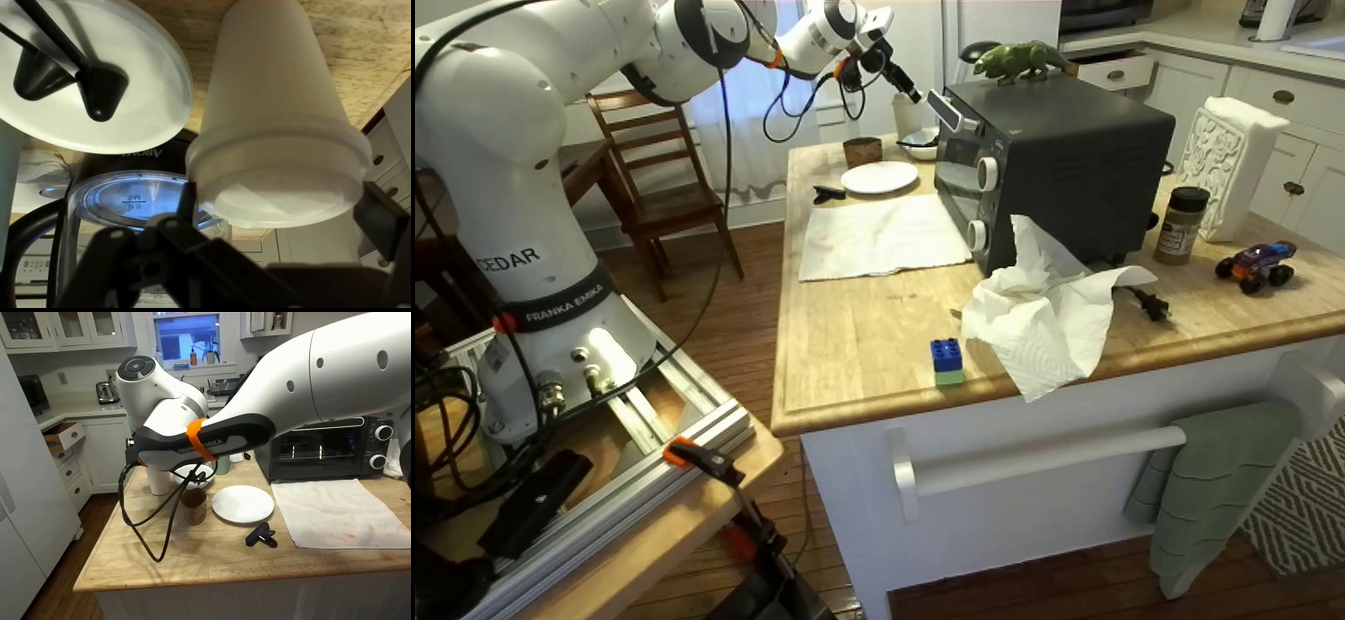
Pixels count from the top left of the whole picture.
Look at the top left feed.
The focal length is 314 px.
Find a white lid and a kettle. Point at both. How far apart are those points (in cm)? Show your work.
White lid: at (282, 167), depth ≈ 12.1 cm
Kettle: at (135, 200), depth ≈ 29.7 cm
Difference in the image plane ≈ 11.0 cm
Depth difference = 29.7 - 12.1 = 17.6 cm
Total distance = √(difference in the image plane² + depth difference²) = √(11.0² + 17.6²) = 20.8 cm
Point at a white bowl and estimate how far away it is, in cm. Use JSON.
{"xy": [149, 99], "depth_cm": 24.7}
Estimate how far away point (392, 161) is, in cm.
115.6
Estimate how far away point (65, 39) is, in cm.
18.7
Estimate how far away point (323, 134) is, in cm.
12.2
